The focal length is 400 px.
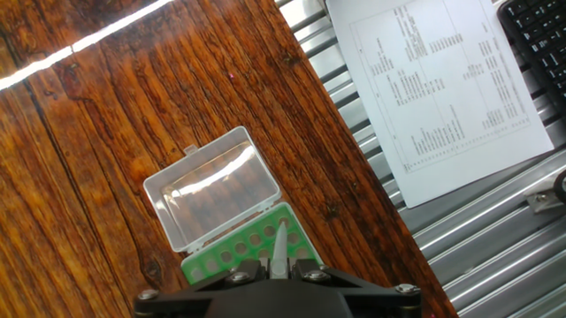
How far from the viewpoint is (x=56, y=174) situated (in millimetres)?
536

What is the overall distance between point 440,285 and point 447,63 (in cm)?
30.0

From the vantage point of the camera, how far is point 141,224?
1.755 feet

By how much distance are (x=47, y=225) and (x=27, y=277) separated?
0.073 m

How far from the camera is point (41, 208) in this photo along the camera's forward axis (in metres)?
0.534

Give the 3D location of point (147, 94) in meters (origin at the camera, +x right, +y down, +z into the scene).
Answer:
(-0.187, -0.083, 0.540)

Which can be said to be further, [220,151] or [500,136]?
[500,136]

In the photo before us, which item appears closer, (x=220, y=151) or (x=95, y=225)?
(x=220, y=151)

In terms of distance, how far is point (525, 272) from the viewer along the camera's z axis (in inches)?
21.27

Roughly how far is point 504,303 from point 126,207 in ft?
1.714

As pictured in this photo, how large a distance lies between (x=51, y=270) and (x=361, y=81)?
484 mm

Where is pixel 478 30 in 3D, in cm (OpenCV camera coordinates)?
(26.2, -17.0, 54.5)

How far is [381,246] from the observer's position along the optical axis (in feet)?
1.761

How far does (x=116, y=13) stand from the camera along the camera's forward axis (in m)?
0.543

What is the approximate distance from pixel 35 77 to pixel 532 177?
0.684m

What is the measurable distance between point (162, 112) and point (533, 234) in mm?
528

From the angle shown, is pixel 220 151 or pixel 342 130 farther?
pixel 342 130

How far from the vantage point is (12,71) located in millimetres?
539

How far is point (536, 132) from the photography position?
0.541 meters

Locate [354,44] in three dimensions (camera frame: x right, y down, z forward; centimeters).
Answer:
(9.3, -15.1, 54.3)

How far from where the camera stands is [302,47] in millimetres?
544
